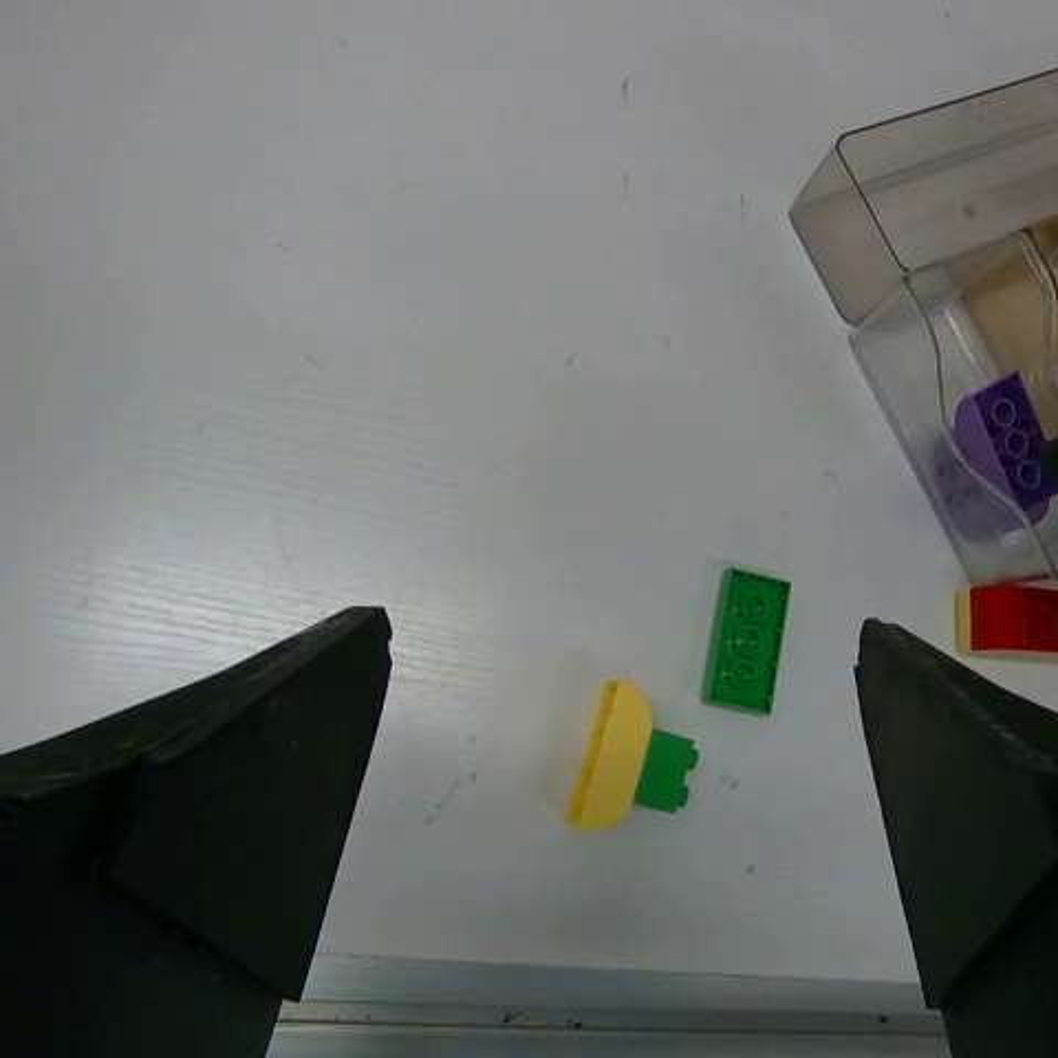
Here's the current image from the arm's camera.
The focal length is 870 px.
the on-screen vertical direction for getting the purple lego located at (x=1001, y=408) to the green lego located at (x=743, y=662) is down
The green lego located at (x=743, y=662), as compared with the purple lego located at (x=1001, y=408), is found further to the left in the image.
